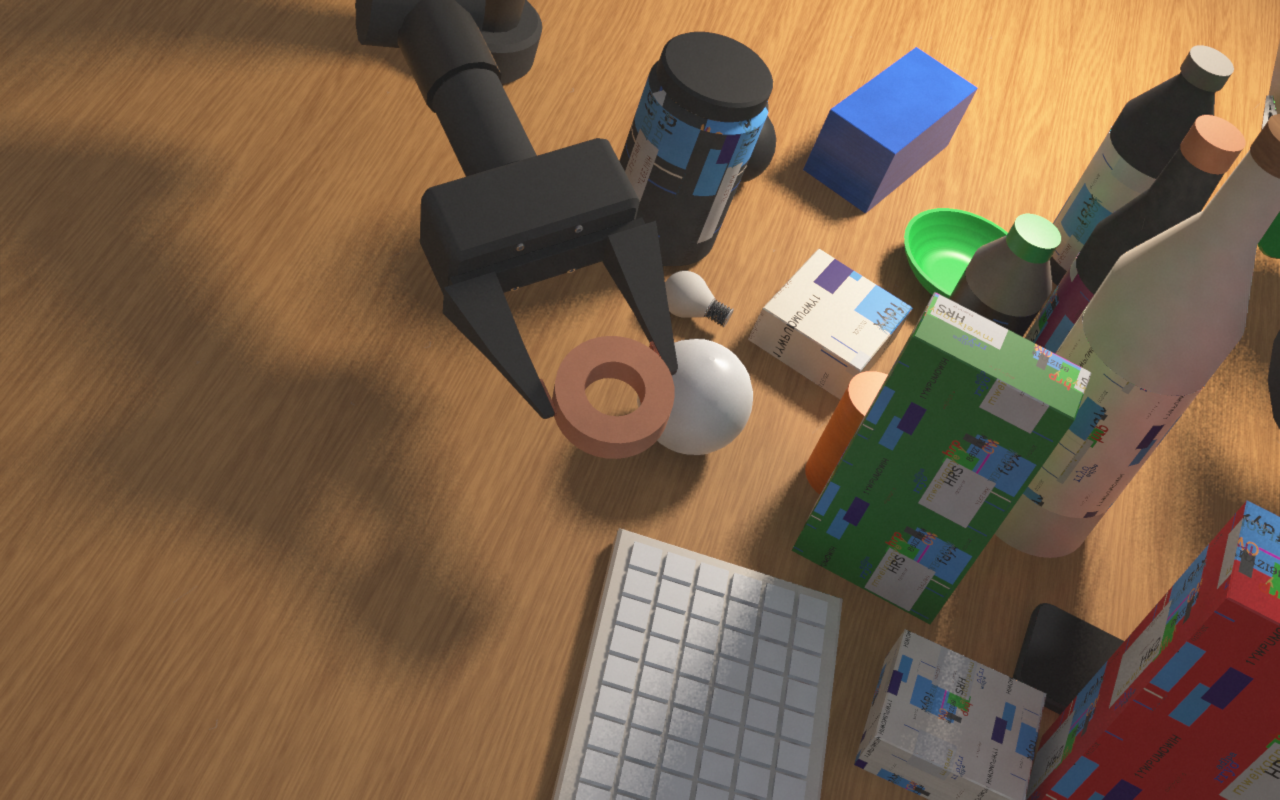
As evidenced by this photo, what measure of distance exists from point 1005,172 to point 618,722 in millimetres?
605

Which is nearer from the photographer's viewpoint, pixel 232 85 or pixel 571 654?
pixel 571 654

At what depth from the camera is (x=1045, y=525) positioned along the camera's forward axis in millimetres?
982

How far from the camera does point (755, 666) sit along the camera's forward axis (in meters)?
0.876

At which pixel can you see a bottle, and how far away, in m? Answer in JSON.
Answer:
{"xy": [1150, 352], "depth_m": 0.878}

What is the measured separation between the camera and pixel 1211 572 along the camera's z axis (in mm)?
758

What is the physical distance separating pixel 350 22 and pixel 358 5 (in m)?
0.178

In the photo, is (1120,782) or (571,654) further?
(571,654)

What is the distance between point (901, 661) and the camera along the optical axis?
88.4 centimetres

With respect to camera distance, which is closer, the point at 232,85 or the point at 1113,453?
the point at 1113,453

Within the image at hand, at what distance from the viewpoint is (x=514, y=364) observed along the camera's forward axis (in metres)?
0.877

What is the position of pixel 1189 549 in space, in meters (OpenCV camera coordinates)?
(0.341, 0.093, 1.042)

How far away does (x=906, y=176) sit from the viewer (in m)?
1.206

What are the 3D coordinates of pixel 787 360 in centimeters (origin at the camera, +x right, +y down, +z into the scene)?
(9.2, -2.5, 105.0)

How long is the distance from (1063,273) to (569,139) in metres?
0.357

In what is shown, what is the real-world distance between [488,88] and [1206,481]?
1.731 feet

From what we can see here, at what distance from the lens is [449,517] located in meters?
0.905

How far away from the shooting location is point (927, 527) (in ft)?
2.949
